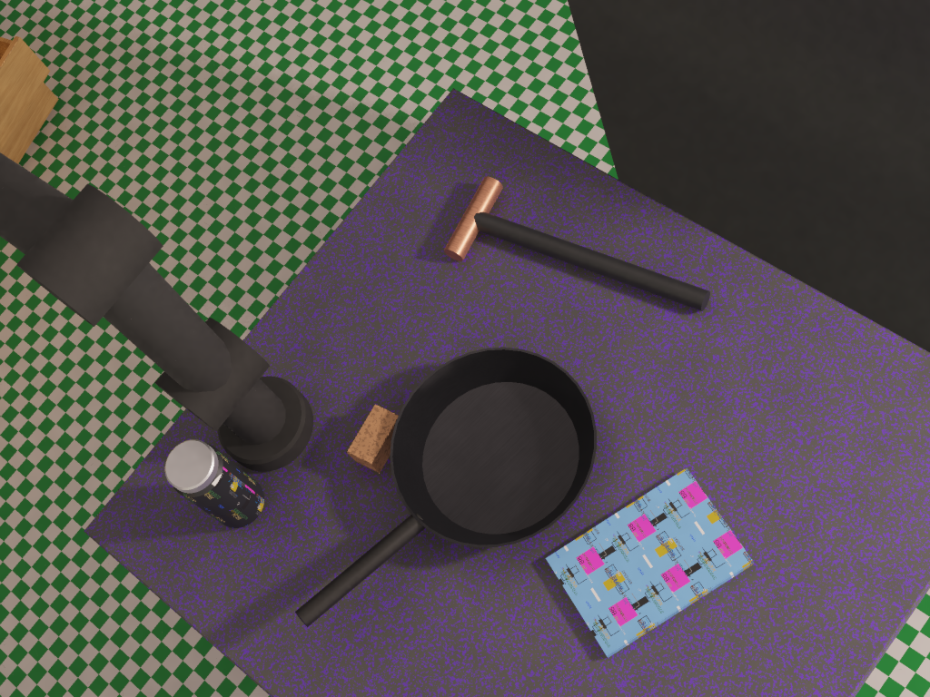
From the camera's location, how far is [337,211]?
2.553 m

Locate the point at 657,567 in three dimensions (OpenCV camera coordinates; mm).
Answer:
(208, 237, 1468)

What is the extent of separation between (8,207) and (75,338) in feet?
4.533

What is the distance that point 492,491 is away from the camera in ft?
5.107

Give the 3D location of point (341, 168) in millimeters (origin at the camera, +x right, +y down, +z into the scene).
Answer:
(-236, -344, 2592)

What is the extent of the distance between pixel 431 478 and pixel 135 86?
154.3 cm

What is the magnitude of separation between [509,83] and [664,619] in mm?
1383

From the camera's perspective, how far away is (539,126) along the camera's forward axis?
2.519 meters

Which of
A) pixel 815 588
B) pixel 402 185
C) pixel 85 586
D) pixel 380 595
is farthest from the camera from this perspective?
pixel 85 586

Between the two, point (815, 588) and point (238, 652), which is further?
point (238, 652)

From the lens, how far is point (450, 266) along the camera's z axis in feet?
5.561

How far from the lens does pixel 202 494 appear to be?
1505 millimetres

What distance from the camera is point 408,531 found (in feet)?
4.978

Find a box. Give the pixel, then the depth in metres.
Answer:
(374,439), 1.586 metres

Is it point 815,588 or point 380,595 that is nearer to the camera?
point 815,588

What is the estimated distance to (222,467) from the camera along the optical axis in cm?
151.2

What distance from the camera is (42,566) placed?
240.4 cm

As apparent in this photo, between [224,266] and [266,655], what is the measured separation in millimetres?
1160

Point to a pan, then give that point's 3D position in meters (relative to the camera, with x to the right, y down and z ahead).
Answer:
(481, 457), at (0.019, 0.127, 1.577)
